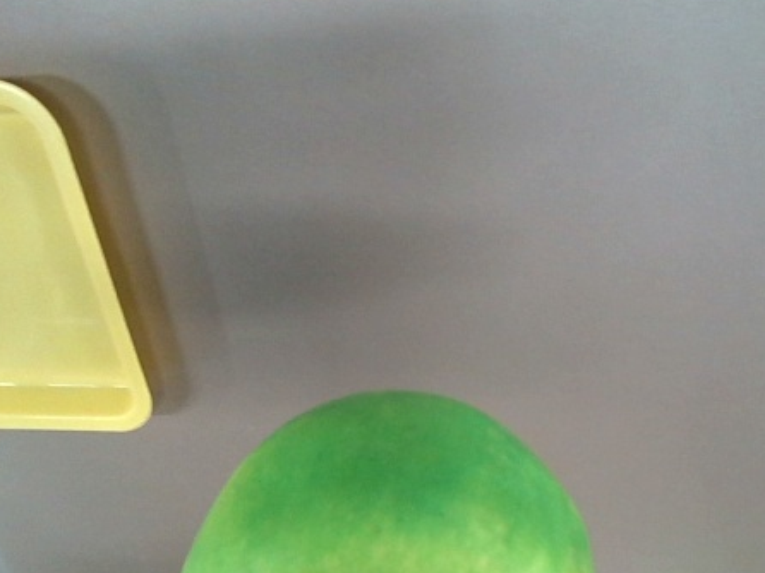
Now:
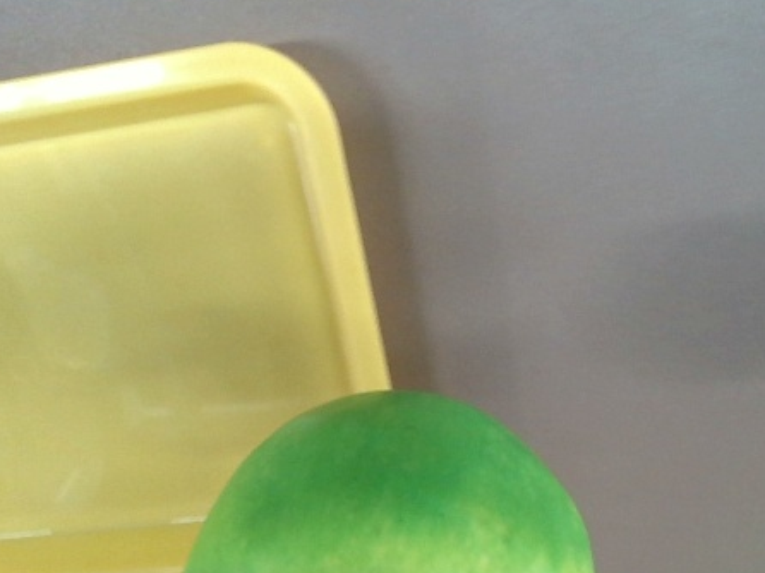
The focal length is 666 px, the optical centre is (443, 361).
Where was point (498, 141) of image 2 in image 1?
[186, 153]
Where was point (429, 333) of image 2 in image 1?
[159, 272]
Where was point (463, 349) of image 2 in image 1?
[182, 285]
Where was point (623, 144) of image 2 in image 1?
[266, 163]
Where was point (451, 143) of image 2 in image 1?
[157, 150]
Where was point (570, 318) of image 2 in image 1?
[249, 272]
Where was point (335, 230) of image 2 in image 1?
[71, 202]
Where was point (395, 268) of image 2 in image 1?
[131, 227]
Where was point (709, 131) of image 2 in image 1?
[318, 161]
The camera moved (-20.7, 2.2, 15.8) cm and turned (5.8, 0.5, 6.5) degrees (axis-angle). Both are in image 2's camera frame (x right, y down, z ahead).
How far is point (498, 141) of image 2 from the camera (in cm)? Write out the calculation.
In image 1: (186, 153)
Lens distortion: small
Corrected for the turn = (186, 153) rotated by (-5.8, -0.5, -6.5) degrees = (168, 254)
Disparity in x = 168 − 498 = -330 px
Pixels from centre = 168 − 443 = -275 px
Depth = (focal length × move right − pixels from centre × move ahead) / disparity = (666 × (-20.7) − (-275) × 15.8) / (-330) = (-13786.2 − (-4345)) / (-330) = -9441.2 / (-330) = 28.6 cm
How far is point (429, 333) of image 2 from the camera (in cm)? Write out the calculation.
In image 1: (159, 272)
Lens distortion: small
Corrected for the turn = (159, 272) rotated by (-5.8, -0.5, -6.5) degrees = (149, 372)
Disparity in x = 149 − 429 = -280 px
Pixels from centre = 149 − 443 = -294 px
Depth = (focal length × move right − pixels from centre × move ahead) / disparity = (666 × (-20.7) − (-294) × 15.8) / (-280) = (-13786.2 − (-4645.2)) / (-280) = -9141 / (-280) = 32.6 cm
